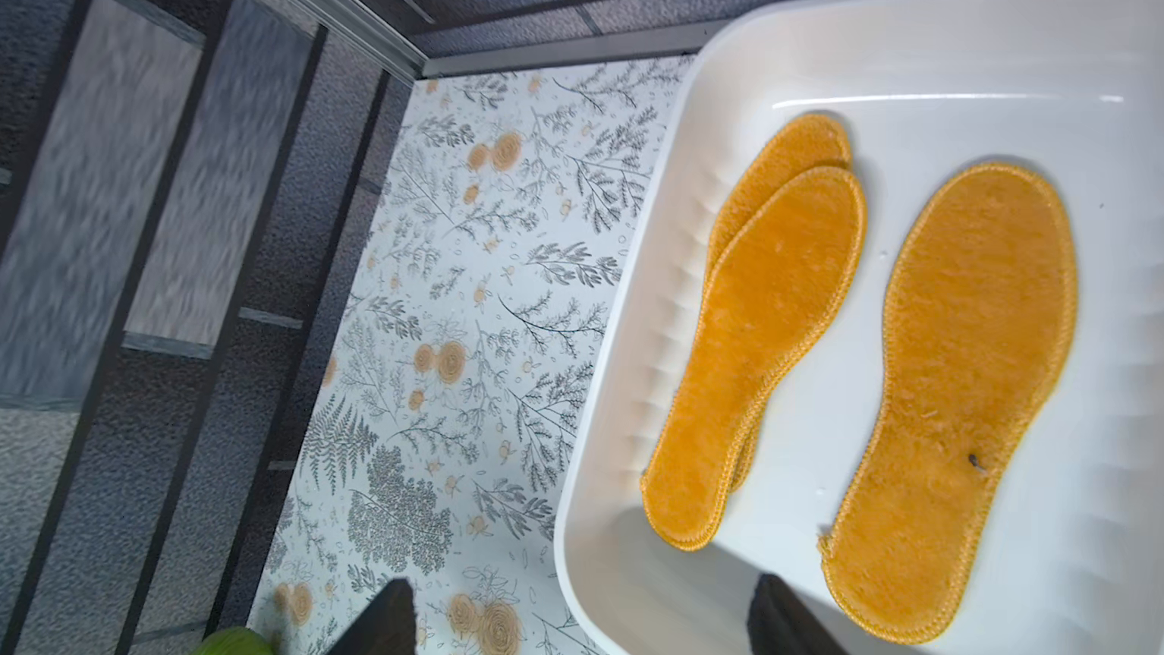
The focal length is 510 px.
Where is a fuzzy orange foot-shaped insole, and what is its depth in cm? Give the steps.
Position in the image: (983, 284)
Endpoints: (892, 640), (1018, 168)
Span in pixels = sqrt((1018 - 892)^2 + (640 - 168)^2) = 489 px
Physical span: about 23.6 cm
Depth = focal length * physical span / span in pixels = 510 * 23.6 / 489 = 24.6 cm
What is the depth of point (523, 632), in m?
0.379
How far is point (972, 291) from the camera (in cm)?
26.3
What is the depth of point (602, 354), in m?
0.319
